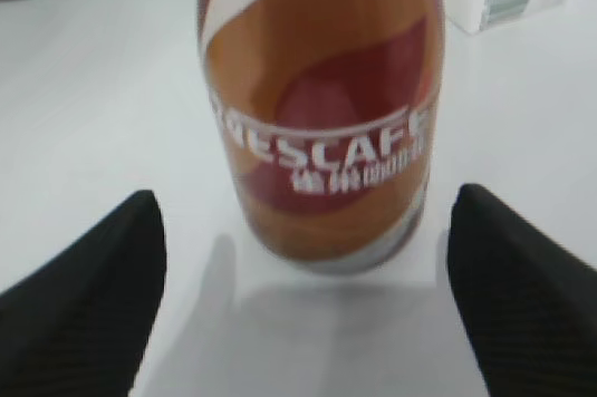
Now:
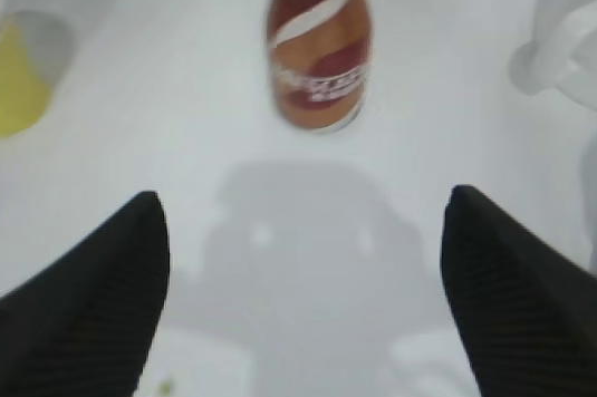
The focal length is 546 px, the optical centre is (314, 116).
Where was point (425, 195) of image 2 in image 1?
out of view
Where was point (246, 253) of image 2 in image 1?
out of view
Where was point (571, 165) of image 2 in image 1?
out of view
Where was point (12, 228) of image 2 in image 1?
out of view
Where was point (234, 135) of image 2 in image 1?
hidden
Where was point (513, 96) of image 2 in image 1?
out of view
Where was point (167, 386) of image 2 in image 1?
out of view
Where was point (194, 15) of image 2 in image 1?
[149, 58]
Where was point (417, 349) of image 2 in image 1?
out of view
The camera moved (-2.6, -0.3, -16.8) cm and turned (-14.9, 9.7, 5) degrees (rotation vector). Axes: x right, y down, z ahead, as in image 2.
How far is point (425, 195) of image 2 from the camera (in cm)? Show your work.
In image 1: out of view, so can't triangulate
Depth by eye: about 29.6 cm
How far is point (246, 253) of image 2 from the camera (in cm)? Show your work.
In image 1: out of view, so can't triangulate
Depth by eye: about 28.0 cm
